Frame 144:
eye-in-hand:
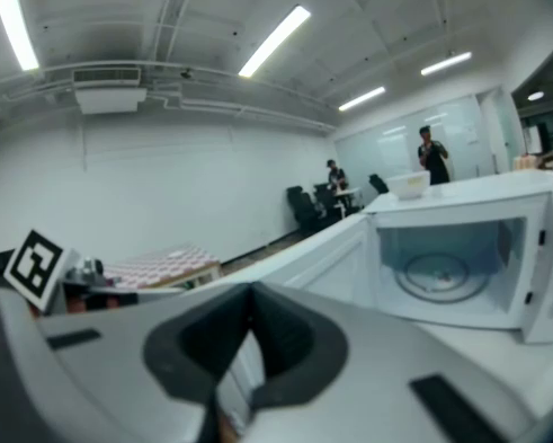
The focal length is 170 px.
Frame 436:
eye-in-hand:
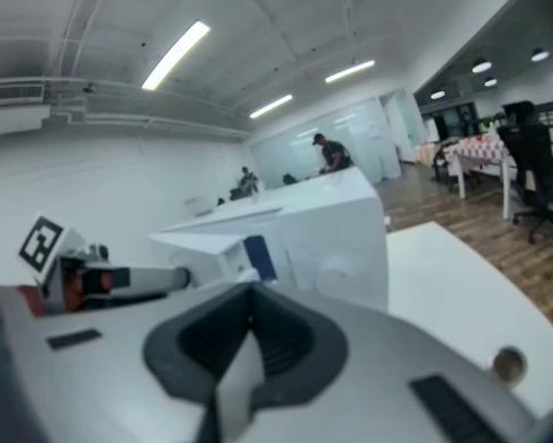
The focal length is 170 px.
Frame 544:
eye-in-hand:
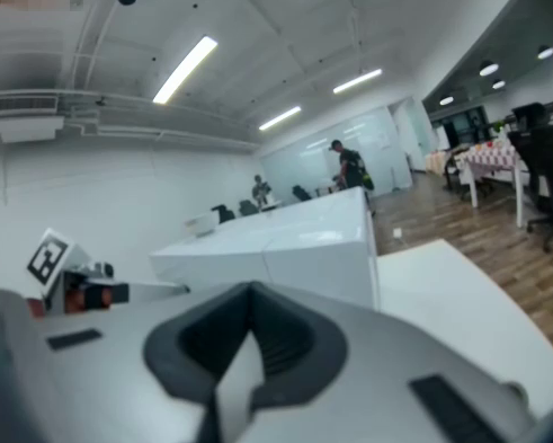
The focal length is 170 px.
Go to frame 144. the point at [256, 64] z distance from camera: 1.72 m
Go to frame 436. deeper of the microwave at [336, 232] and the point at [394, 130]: The point at [394, 130]
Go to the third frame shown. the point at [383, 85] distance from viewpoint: 3.66 m
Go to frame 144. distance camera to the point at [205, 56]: 2.03 m
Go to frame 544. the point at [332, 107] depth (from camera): 4.49 m
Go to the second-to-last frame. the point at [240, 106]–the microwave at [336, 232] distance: 6.01 m
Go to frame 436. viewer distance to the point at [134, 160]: 2.39 m
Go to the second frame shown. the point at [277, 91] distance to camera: 4.58 m
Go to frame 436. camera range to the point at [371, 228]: 0.14 m
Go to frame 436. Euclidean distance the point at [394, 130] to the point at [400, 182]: 1.54 m
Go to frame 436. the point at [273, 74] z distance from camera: 3.76 m
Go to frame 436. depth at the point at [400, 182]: 3.94 m
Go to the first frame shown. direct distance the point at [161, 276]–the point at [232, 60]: 3.67 m
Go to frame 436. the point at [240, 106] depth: 4.70 m
